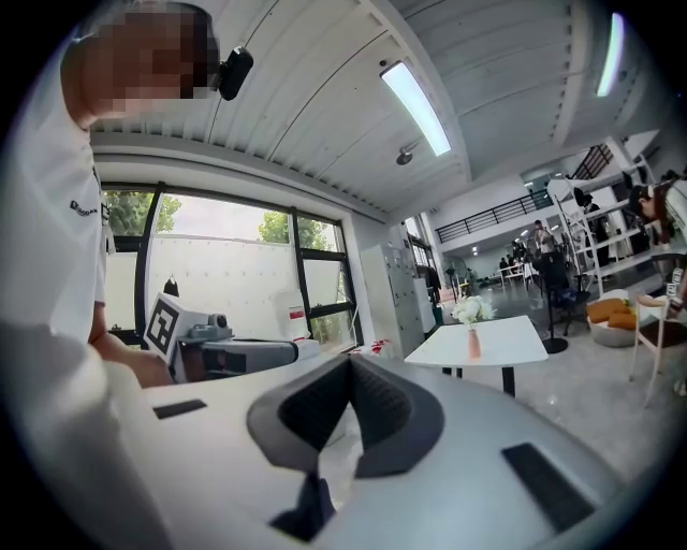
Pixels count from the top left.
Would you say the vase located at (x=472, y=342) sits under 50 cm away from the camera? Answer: no
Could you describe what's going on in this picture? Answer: A fisheye view past a gripper's dark jaws shows a bright indoor space with large windows, a person in a white top at the left, a small white table and more people in the background.
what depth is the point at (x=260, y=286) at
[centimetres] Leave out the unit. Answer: 169
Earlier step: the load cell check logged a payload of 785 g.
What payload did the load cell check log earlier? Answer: 785 g
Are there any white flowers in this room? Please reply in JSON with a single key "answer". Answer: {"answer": "yes"}
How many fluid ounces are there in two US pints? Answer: Two US pints make 32 US fluid ounces.
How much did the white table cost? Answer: Can't tell from the photo.
